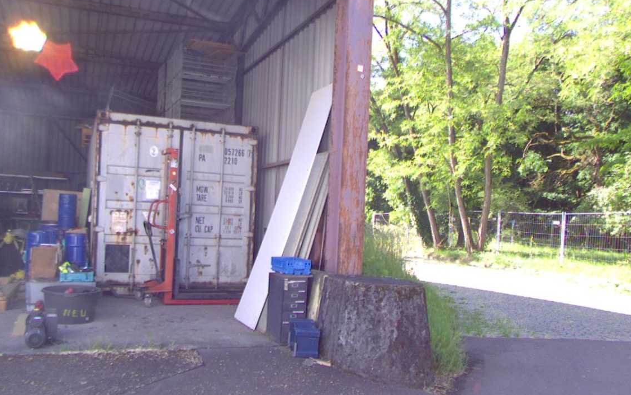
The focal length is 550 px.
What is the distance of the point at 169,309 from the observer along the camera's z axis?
702 cm

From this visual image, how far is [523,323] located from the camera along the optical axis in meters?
8.46

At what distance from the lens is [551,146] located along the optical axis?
49.7m

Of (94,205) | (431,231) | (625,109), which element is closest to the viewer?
(94,205)

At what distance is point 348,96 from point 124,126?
360 centimetres

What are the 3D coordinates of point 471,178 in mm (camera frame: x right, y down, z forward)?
(6213, -733, 22967)

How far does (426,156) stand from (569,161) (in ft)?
88.6

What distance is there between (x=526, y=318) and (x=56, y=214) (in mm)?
7894

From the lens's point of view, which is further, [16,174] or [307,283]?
[16,174]

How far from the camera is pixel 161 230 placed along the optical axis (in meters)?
7.67

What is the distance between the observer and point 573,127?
45.3 metres

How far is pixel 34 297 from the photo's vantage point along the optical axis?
6.35 metres

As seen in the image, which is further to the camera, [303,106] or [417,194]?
[417,194]

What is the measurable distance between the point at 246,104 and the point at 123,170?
3115 mm

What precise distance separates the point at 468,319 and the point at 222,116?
17.8ft

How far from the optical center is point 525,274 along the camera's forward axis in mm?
17477

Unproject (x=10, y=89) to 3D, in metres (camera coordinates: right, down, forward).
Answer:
(-8.92, -3.06, 15.69)

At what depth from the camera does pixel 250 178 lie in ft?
28.5

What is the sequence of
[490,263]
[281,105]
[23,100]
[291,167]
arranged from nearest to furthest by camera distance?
[291,167] → [281,105] → [23,100] → [490,263]

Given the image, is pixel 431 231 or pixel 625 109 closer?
pixel 431 231

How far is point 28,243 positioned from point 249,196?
3.28 m

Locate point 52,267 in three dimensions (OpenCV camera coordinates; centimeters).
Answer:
(-328, 84, 664)

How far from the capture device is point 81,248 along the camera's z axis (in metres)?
8.11
